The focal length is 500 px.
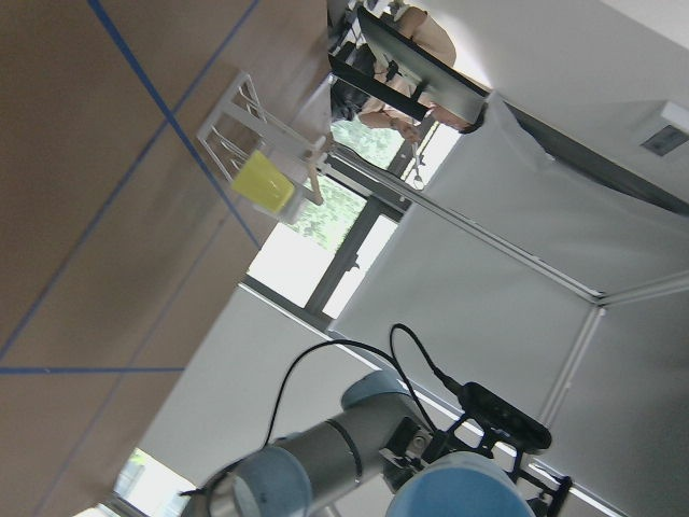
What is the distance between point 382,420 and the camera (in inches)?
22.23

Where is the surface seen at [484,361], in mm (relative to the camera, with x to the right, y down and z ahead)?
(475, 340, 1702)

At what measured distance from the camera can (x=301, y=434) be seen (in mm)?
534

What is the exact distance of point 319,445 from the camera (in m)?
0.516

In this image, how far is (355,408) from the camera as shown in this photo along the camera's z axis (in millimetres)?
589

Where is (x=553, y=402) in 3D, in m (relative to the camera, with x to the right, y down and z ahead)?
(0.706, 0.477, 1.694)

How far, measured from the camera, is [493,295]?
5.745ft

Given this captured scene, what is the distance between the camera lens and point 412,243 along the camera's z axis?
5.796ft

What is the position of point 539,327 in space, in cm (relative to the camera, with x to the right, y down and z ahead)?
(67.6, 23.1, 173.8)

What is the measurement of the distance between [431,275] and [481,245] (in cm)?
21.4

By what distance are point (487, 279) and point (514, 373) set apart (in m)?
0.330

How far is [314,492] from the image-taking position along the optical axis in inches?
19.19

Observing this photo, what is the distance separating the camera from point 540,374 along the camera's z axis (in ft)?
5.600

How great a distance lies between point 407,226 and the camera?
176.5 centimetres
